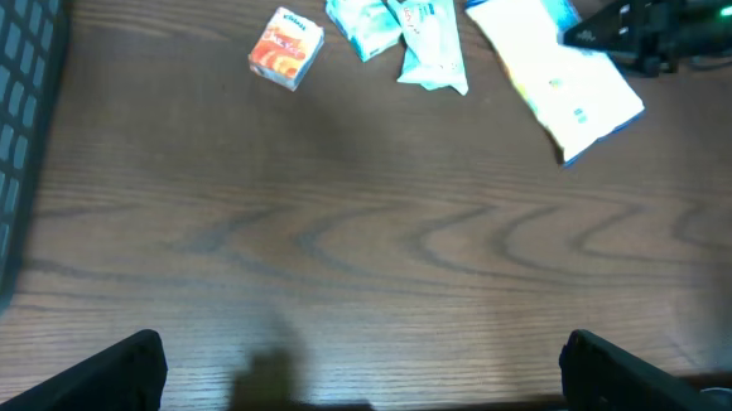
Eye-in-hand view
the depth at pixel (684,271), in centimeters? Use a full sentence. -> The distance from the camera to pixel (684,271) is 48.7 cm.
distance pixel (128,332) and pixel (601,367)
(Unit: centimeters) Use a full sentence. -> The estimated distance from pixel (601,367) to pixel (128,332) is 38.9 cm.
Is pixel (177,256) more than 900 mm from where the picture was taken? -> no
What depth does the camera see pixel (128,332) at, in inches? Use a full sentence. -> The estimated depth of pixel (128,332) from the camera is 14.1 in.
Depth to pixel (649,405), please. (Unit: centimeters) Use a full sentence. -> From the lens, pixel (649,405) is about 6.6 cm away.
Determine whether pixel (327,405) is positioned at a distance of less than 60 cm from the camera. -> yes
